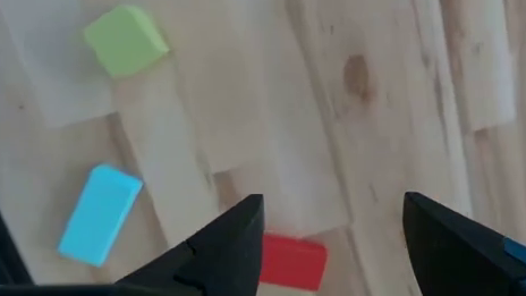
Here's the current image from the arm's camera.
Q1. If the red block @ <295, 263> and the teal bar @ <100, 212> got mixed up and traded places, where would the teal bar @ <100, 212> sit relative to the red block @ <295, 263> afterward, right or left?
A1. right

Q2. If the arm picks up the yellow-green cube @ <127, 41> and sets it down on the red block @ <295, 263>, is its sideways motion in the image rightward?
A2. yes

Q3. Taking x to grow rightward, would the offset dx = x_object - x_centre for the teal bar @ <100, 212> be positive or negative?
A3. negative

